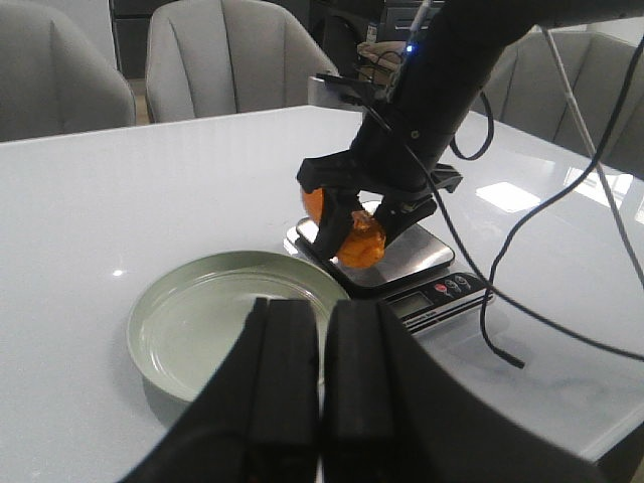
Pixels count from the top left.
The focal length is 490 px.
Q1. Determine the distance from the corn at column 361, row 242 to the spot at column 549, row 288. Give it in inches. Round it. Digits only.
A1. 11

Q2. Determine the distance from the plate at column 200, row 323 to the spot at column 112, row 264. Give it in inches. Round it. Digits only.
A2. 6

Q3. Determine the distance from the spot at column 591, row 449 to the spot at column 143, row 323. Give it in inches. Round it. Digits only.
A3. 15

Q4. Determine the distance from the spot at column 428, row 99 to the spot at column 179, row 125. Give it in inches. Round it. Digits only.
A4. 26

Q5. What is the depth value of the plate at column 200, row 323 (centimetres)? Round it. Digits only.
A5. 45

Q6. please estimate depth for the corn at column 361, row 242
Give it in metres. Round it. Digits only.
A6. 0.41

